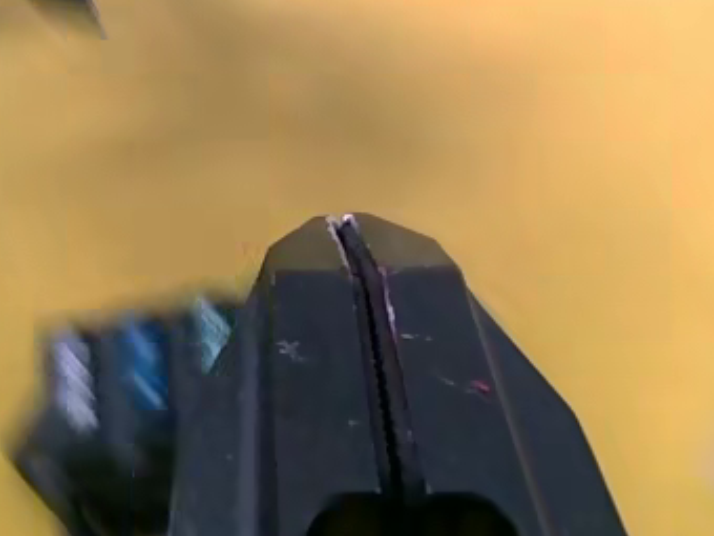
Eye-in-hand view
- Is it more than 8cm from the camera to pixel (x=28, y=480)?
- yes
- At what distance from the camera does pixel (x=347, y=272) appear?
- around 7.9cm
- In this picture, how far from the camera is pixel (x=360, y=400)?
- around 6.6cm
- Is pixel (x=366, y=301) nearer than 5cm to the camera or not?
- no
- How long would a straight line from pixel (x=269, y=406) to pixel (x=347, y=272) be?
- around 1.8cm
